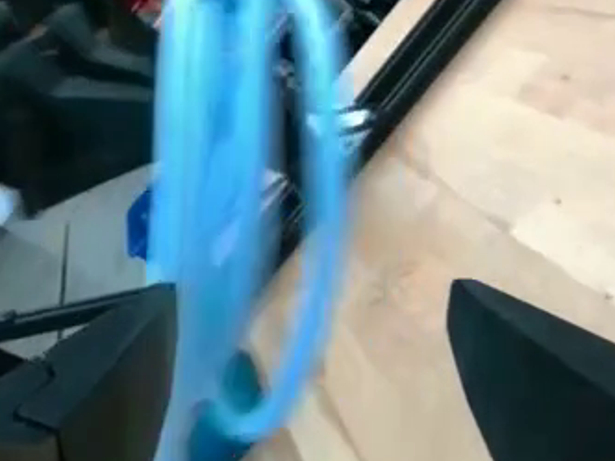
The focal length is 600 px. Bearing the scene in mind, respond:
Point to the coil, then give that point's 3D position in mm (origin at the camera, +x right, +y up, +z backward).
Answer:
(249, 143), at (-13, 19, -131)

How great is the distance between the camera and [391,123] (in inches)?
24.69

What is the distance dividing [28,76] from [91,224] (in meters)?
4.18

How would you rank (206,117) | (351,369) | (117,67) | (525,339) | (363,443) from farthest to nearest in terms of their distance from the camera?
(351,369), (363,443), (117,67), (206,117), (525,339)

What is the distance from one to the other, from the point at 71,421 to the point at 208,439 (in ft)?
1.58

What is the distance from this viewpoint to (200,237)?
131 millimetres

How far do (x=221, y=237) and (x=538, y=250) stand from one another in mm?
340

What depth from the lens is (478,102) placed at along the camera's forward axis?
1.811ft

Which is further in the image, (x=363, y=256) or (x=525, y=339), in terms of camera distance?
(x=363, y=256)

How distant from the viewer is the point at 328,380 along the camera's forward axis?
509mm

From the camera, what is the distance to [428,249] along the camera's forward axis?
0.50m

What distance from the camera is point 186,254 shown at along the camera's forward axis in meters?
0.13

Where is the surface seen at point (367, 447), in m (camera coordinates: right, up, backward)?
(0.042, -0.156, -0.443)

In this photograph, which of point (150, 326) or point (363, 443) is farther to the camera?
point (363, 443)

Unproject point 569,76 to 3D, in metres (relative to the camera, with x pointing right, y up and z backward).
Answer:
(0.206, 0.122, -0.485)

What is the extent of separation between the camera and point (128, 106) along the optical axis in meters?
0.20

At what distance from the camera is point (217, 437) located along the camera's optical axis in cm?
51.3

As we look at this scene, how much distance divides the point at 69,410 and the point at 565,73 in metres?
0.51
